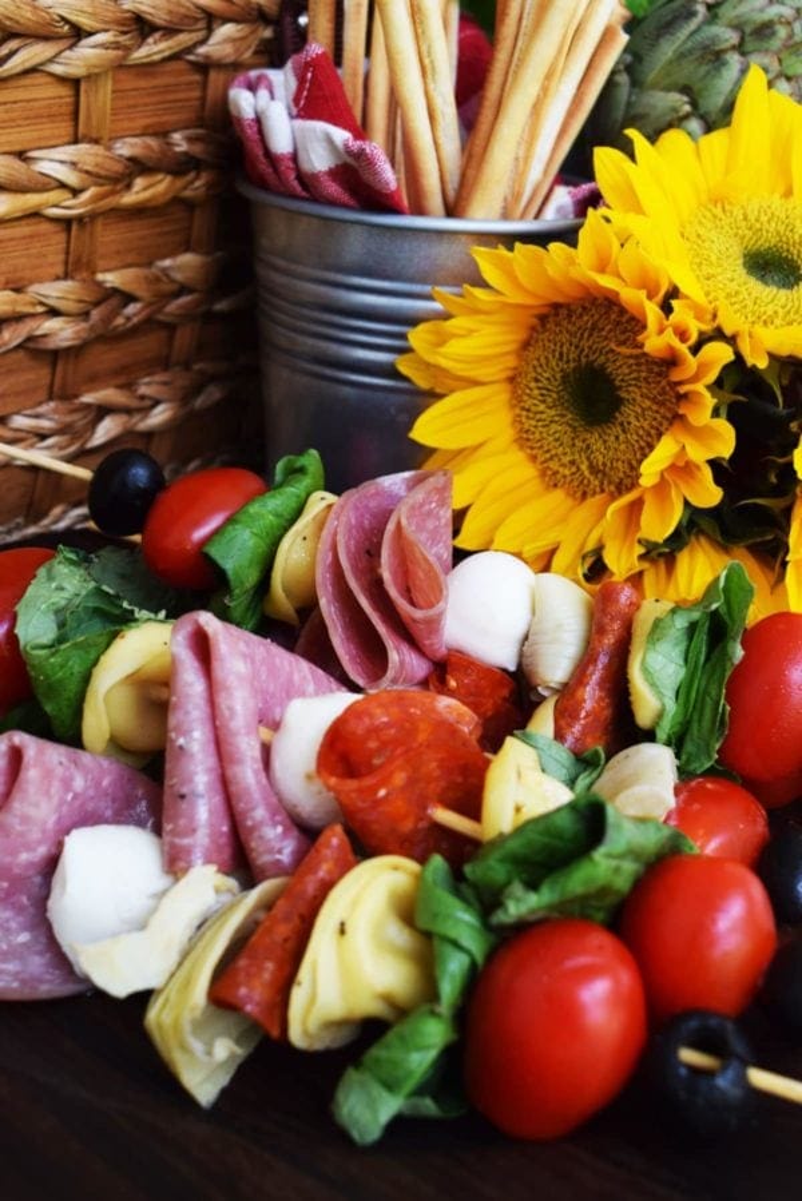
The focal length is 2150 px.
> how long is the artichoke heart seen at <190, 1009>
1.5 in
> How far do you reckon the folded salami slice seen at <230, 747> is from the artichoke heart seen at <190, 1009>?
2.4 in
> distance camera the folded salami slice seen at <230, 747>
17.4 in
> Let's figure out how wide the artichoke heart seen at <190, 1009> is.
0.8 in
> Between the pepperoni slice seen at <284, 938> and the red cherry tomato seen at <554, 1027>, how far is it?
2.2 in
